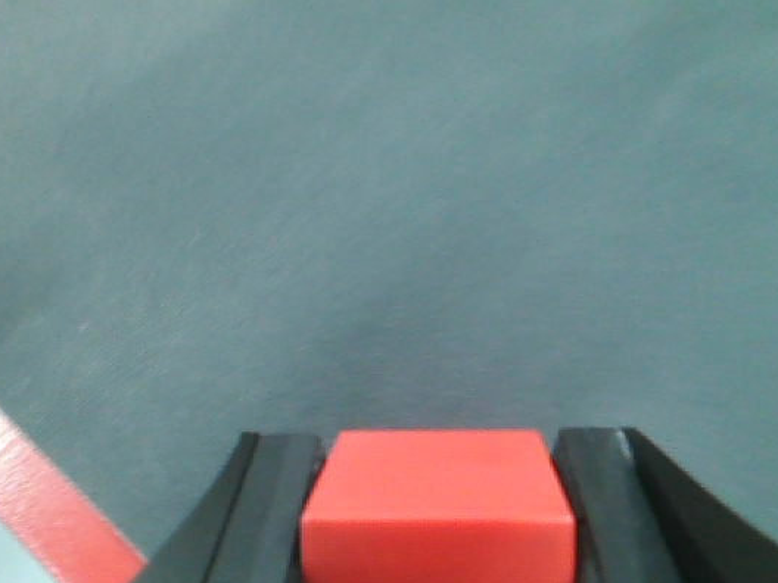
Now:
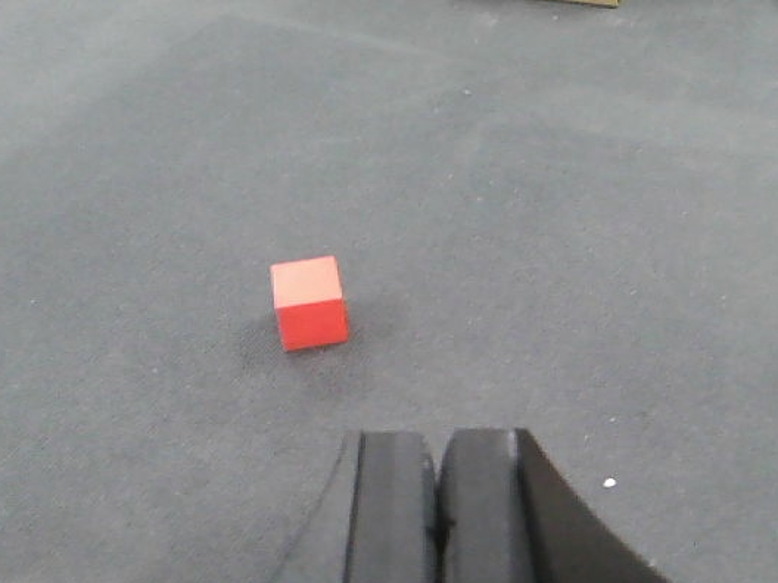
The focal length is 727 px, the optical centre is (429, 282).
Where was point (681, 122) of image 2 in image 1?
out of view
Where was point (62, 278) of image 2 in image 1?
[228, 209]
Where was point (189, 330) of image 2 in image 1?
[351, 302]
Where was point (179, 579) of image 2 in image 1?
out of view
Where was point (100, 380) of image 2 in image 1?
[259, 348]
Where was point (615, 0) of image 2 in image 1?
out of view
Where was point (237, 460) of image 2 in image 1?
hidden
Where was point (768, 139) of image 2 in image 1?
out of view
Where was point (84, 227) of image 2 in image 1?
[253, 143]
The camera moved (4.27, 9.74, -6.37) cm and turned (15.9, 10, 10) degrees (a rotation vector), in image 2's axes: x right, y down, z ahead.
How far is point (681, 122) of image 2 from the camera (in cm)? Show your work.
Same point in image 1: out of view, so can't triangulate
Estimated depth ≈ 56.9 cm
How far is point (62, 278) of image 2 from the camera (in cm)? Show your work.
Same point in image 1: (228, 209)
Lens distortion: small
Without the rotation = (228, 209) rotated by (-15.9, -10, -10) degrees = (85, 465)
Parallax in y = 465 − 278 = 187 px
Pixels from centre = 465 − 282 = 183 px
Depth = (focal length × move down − pixels from centre × move ahead) / parallax = (727 × 9.74 − 183 × (-6.37)) / 187 = (7080.98 − (-1165.71)) / 187 = 8246.69 / 187 = 44.1 cm
